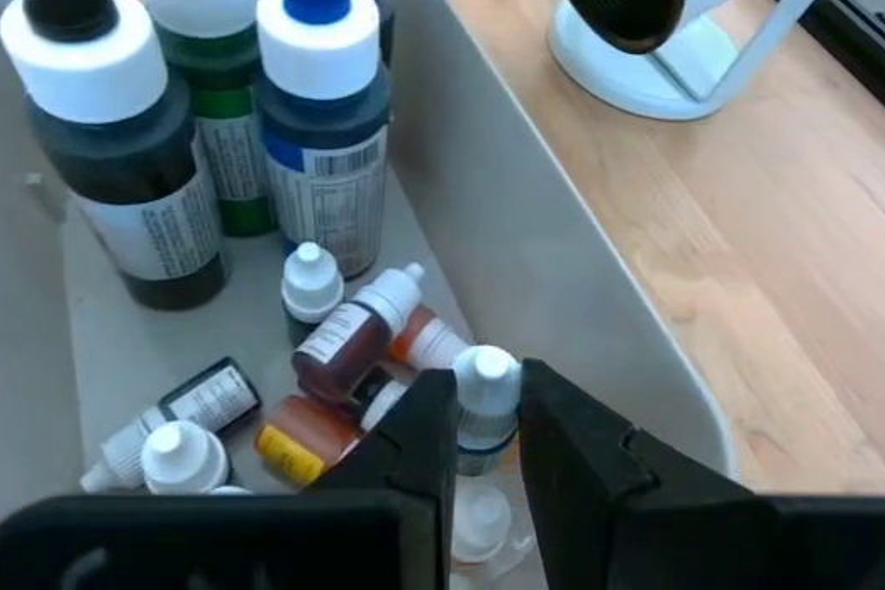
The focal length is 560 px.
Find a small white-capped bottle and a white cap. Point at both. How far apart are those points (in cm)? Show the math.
Small white-capped bottle: at (487, 368), depth ≈ 9.9 cm
White cap: at (185, 460), depth ≈ 11.9 cm
Difference in the image plane ≈ 6.7 cm
Depth difference = 11.9 − 9.9 = 2.0 cm
Straight-line distance = √(difference in the image plane² + depth difference²) = √(6.7² + 2.0²) = 7.0 cm
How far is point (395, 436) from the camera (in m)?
0.073
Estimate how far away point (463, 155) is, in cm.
17.2
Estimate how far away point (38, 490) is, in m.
0.128
